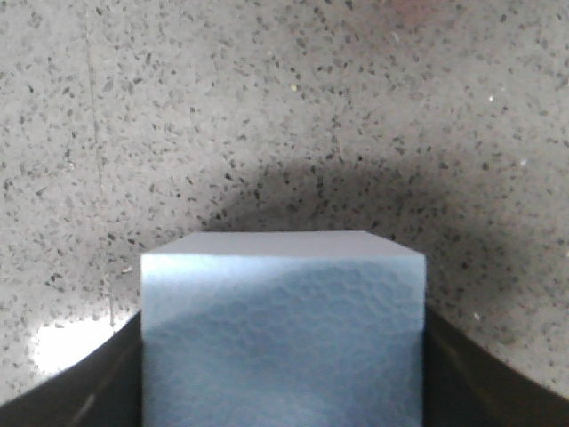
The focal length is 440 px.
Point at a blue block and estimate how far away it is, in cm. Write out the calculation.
Location: (273, 329)
Edge pixels: (142, 329), (422, 329)
Size in pixels = 422 - 142 = 280 px
Physical size ≈ 5.9 cm
Distance = focal length × physical size / size in pixels = 440 × 5.9 / 280 = 9.3 cm
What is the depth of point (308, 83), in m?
0.153
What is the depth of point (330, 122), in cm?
15.3
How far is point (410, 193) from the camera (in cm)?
15.4
